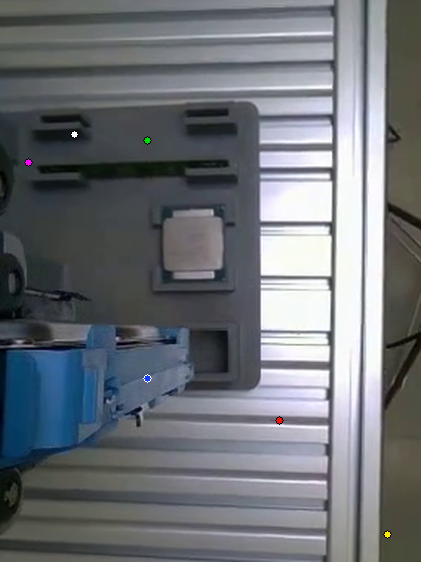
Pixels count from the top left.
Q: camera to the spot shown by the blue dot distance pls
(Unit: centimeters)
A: 17.5 centimetres.
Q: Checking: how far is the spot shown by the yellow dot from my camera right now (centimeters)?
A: 112.9 centimetres.
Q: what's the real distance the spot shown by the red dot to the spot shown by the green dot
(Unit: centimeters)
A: 22.1 centimetres.
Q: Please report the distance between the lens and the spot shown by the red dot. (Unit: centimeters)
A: 41.5 centimetres.
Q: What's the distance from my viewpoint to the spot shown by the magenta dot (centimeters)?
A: 43.8 centimetres.
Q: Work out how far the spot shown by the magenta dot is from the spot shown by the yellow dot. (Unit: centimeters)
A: 103.3 centimetres.
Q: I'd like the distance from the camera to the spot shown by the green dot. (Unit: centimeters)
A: 42.9 centimetres.
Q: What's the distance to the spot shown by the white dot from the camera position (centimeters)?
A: 42.5 centimetres.
